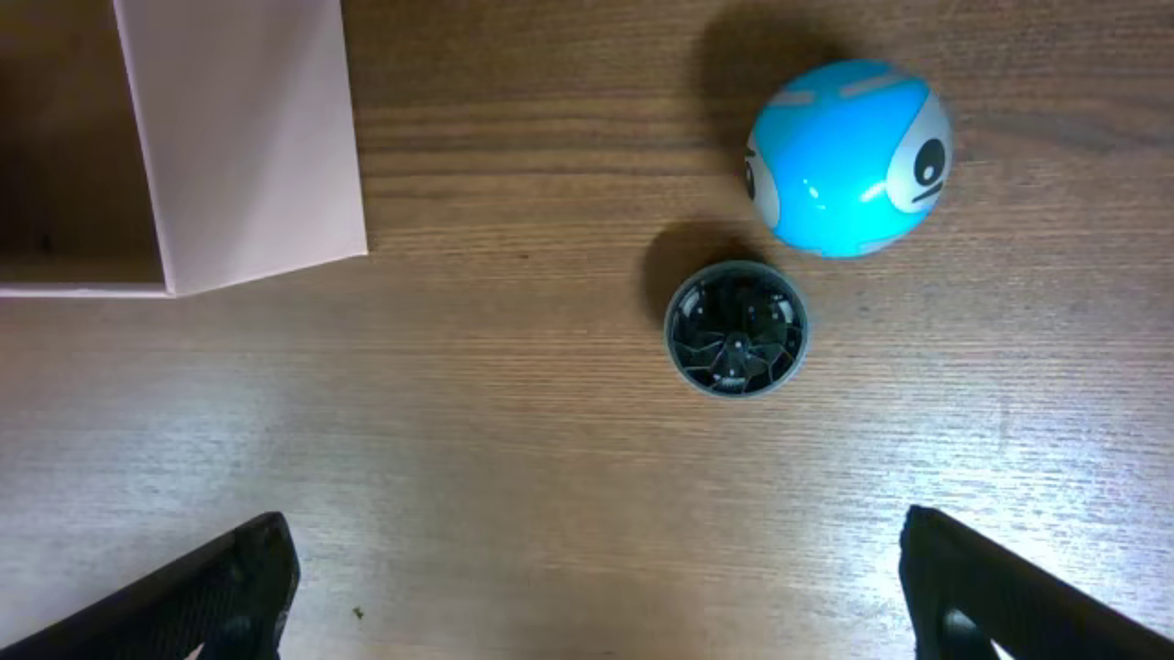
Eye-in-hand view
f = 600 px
Query: What's the grasp width for the black disc?
1: 1.1 cm
2: 2.3 cm
3: 5.0 cm
Result: 3
Query: camera to the blue ball distance pls
1: 10.9 cm
2: 16.7 cm
3: 7.1 cm
Result: 2
